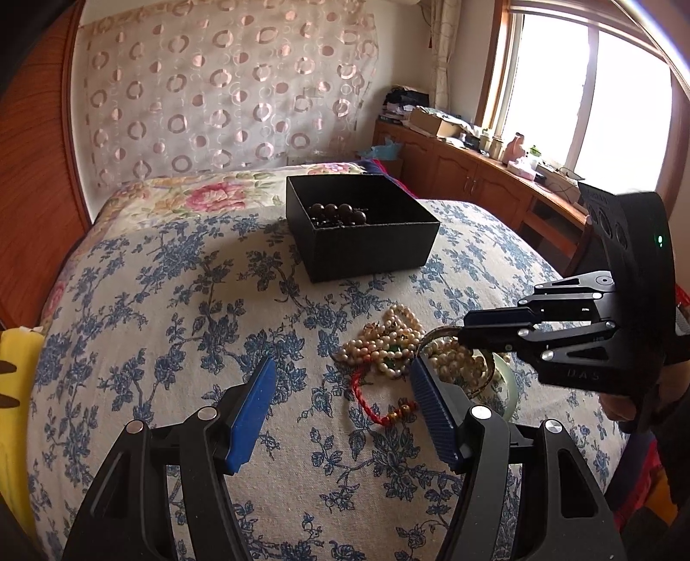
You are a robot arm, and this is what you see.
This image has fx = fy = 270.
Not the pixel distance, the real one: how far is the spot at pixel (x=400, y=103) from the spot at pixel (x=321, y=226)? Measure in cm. about 214.2cm
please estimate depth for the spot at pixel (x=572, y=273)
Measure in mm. about 644mm
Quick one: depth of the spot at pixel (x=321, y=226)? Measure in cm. about 23.2cm
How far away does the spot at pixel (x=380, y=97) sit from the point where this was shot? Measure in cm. about 178.7cm
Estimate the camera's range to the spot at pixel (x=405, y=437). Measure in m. about 0.148m
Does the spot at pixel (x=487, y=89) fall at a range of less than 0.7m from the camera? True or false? false
